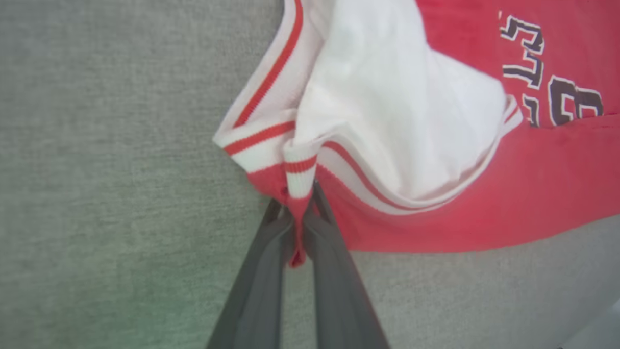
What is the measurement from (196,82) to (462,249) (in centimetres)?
16.5

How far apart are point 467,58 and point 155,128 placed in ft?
0.558

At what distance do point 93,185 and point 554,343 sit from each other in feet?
1.063

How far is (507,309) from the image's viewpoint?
163 mm

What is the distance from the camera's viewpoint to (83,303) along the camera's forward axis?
88 millimetres

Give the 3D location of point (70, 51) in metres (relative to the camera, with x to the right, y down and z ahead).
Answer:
(-0.092, -0.047, 0.090)

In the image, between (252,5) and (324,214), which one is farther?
(252,5)

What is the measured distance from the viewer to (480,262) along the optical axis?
15.2 centimetres

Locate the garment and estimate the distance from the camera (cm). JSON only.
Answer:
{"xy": [496, 195], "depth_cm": 15.0}

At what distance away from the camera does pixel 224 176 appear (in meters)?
0.104

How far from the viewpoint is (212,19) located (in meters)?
0.107

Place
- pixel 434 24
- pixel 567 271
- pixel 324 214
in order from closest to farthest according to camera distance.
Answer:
1. pixel 324 214
2. pixel 434 24
3. pixel 567 271

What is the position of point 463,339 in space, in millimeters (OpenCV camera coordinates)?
(93, 100, 150)

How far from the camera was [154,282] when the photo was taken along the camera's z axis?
95 millimetres

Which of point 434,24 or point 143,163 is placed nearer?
point 143,163

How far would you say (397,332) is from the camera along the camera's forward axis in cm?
13.3

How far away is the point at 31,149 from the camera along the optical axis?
85 mm
